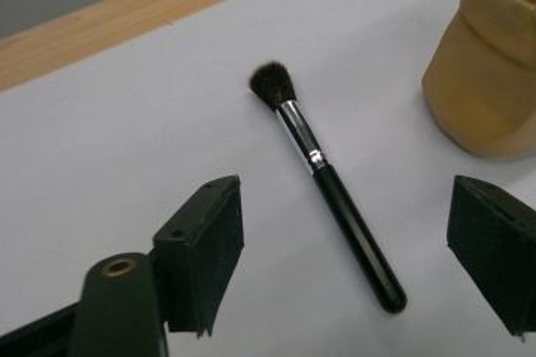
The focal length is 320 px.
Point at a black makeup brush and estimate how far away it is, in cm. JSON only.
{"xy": [270, 82], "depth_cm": 18.4}
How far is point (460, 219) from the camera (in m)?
0.10
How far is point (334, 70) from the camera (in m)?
0.20
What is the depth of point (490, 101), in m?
0.14
